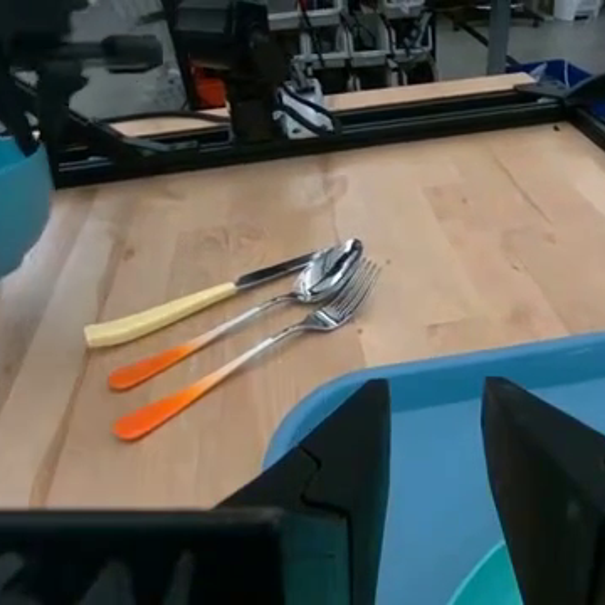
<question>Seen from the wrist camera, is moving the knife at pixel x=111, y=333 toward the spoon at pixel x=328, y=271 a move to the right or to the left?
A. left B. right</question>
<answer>B</answer>
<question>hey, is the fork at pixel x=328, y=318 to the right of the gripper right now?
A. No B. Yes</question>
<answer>A</answer>
